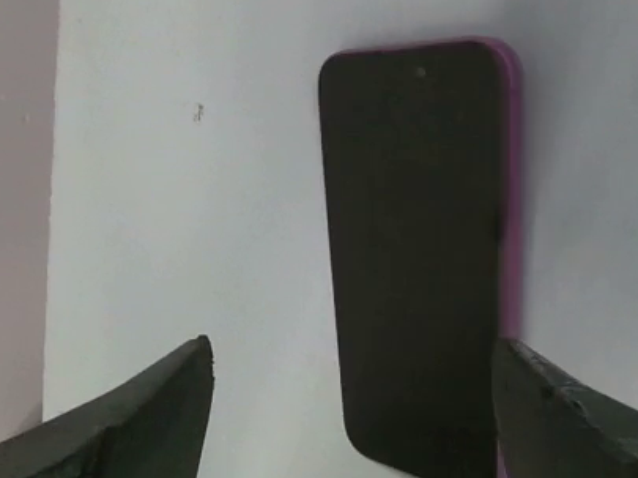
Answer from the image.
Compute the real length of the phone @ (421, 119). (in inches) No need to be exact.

Maybe 6 inches.

